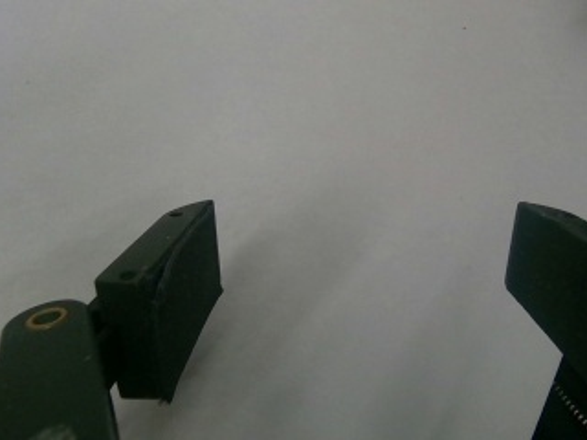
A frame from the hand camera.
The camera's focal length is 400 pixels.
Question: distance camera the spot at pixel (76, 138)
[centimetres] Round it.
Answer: 13

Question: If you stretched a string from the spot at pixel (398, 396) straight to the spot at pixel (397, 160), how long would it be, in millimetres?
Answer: 89

